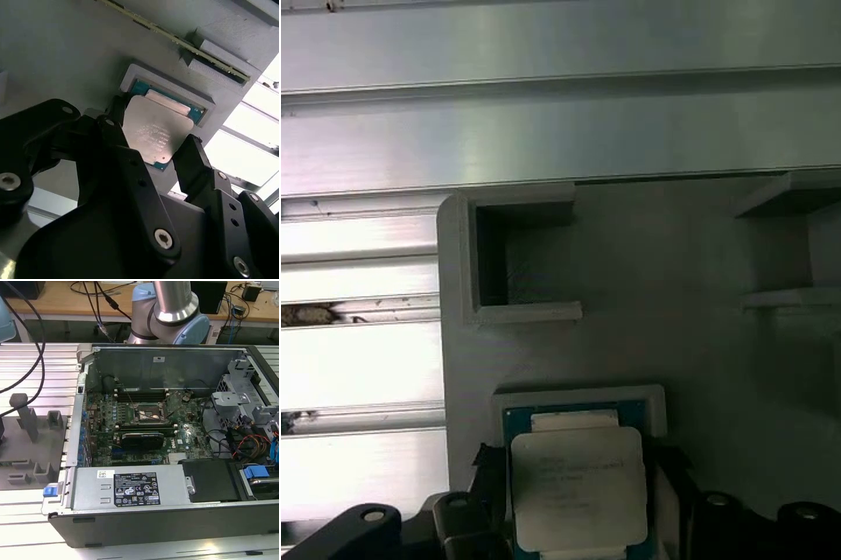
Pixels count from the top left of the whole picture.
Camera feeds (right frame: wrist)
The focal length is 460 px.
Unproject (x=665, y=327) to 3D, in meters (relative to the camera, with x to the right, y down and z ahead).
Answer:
(0.037, 0.017, 0.166)

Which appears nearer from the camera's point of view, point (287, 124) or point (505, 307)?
point (505, 307)

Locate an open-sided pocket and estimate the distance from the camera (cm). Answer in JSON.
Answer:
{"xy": [522, 309], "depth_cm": 12.9}

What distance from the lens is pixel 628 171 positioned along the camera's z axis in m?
0.174

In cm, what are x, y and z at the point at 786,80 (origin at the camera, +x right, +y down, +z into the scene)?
(8.8, -7.8, 18.0)

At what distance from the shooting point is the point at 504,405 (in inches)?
5.95

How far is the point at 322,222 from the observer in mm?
171

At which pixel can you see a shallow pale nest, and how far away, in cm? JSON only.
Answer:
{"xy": [579, 399], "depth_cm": 15.2}

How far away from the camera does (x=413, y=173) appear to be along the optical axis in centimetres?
17.2

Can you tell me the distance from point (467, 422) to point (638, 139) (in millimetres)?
121

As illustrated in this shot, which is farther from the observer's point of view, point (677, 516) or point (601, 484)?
point (601, 484)

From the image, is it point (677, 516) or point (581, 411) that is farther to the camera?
point (581, 411)

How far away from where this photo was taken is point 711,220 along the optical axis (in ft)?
0.555

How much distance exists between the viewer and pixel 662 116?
0.579ft

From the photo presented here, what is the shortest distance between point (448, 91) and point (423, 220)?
5.0 cm

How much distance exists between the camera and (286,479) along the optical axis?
16.5cm

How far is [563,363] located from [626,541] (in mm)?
60

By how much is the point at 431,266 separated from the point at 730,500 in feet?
0.403

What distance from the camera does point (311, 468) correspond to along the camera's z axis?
166 mm
